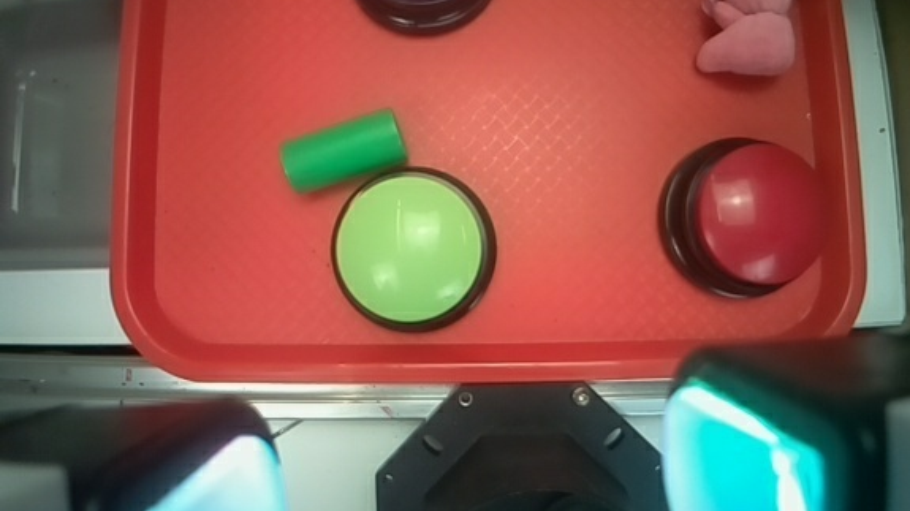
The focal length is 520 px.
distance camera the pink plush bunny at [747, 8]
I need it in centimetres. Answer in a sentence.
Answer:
The distance from the camera to the pink plush bunny at [747, 8] is 26.7cm.
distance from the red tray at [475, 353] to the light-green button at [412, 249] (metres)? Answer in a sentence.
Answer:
The direct distance between the red tray at [475, 353] and the light-green button at [412, 249] works out to 0.068m.
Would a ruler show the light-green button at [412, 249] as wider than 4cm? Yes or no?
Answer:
Yes
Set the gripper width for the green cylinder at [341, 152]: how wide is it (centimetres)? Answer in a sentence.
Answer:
The real-world width of the green cylinder at [341, 152] is close to 2.7cm.
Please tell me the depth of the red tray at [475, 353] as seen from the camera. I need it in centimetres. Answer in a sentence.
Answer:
The range from the camera to the red tray at [475, 353] is 27.8cm.
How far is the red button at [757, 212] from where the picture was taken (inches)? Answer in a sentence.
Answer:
Seen from the camera, the red button at [757, 212] lies at a depth of 10.2in.
